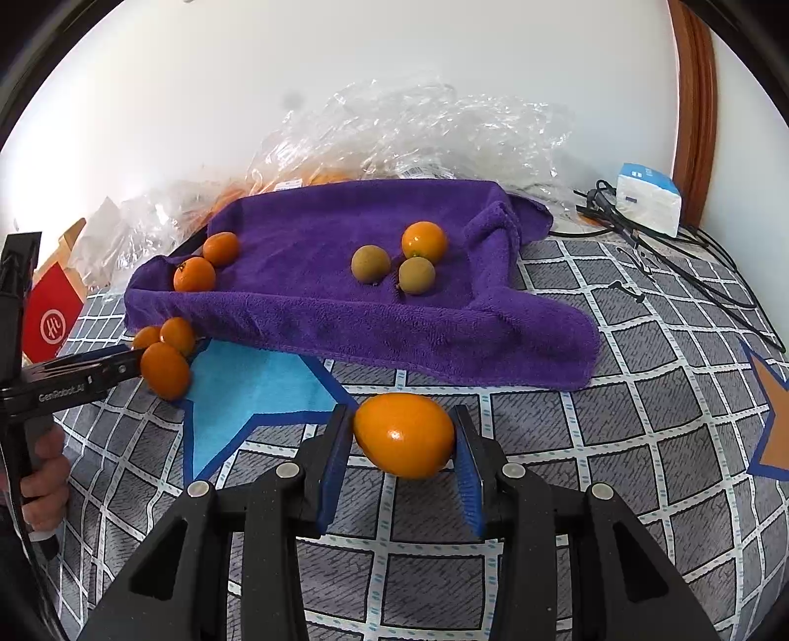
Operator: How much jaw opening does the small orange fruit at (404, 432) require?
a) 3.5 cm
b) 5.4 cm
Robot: a)
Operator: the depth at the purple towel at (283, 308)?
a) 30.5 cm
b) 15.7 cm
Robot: b)
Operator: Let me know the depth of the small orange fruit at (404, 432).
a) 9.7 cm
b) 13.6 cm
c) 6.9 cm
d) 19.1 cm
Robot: a)
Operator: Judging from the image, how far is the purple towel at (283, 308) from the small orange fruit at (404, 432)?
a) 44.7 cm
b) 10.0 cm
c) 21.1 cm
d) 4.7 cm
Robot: b)
